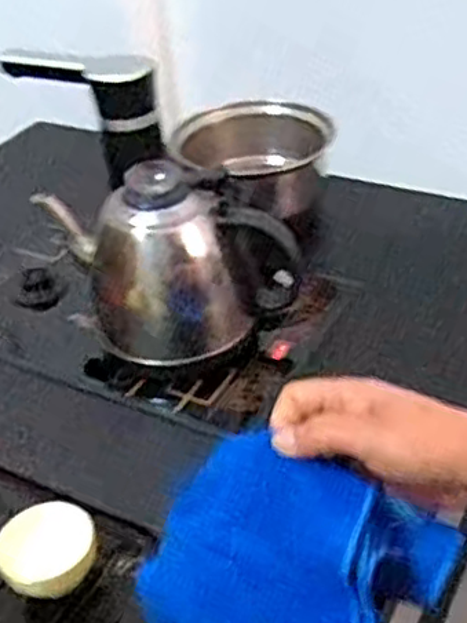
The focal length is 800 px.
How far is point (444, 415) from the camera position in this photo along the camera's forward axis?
41.9 cm

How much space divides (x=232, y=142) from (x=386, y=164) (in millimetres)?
168

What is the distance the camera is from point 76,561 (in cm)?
48.3

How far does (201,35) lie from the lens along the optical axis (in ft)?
3.605

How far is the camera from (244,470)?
440mm

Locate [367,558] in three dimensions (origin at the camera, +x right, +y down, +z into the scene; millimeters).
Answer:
(73, 136, 430)

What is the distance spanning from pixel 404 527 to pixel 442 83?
0.449 metres

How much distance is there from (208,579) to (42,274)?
43.7 cm

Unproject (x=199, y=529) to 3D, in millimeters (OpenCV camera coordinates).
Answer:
(-19, 122, 440)

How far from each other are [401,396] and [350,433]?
0.124ft

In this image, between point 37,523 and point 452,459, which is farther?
point 37,523

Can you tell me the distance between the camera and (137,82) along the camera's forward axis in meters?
0.670

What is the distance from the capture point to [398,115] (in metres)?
0.808

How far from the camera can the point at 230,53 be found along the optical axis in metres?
1.096

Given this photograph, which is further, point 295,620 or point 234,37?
point 234,37

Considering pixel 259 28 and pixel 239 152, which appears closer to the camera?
pixel 239 152

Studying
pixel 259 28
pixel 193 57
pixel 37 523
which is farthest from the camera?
pixel 193 57

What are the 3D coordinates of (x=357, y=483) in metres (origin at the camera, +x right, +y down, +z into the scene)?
(0.069, 0.095, 0.437)

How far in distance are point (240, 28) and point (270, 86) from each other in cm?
9.1

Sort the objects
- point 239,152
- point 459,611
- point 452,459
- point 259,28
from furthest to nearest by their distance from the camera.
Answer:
point 259,28
point 239,152
point 459,611
point 452,459

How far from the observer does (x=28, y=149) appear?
1.033 m

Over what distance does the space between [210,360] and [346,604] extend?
269 mm

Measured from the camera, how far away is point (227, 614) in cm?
43.3
